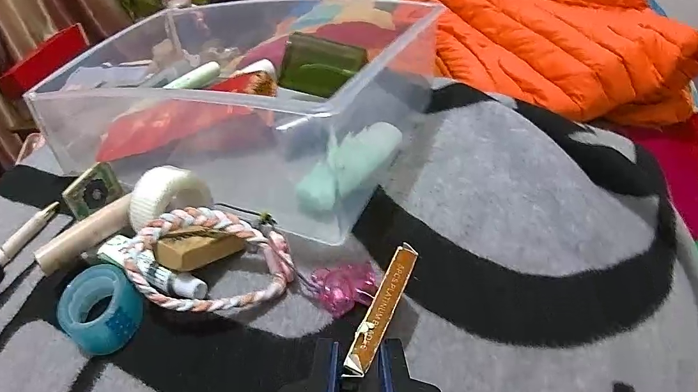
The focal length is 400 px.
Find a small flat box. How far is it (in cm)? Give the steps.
Pixel: (383, 301)
Endpoints: (347, 387), (409, 246)
Size in the image = √((409 - 347)² + (387 - 246)²) = 154 px
Actual size ≈ 5.8 cm
Distance from the camera = focal length · actual size / size in the image = 400 · 5.8 / 154 = 15.1 cm
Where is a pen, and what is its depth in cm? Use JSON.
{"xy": [25, 234], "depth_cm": 20.5}
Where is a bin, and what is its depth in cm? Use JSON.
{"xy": [233, 106], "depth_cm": 13.4}
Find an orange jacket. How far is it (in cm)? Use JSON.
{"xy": [553, 30], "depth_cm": 37.5}
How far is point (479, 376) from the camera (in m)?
0.134
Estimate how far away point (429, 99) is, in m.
0.251
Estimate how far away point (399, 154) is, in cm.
22.2
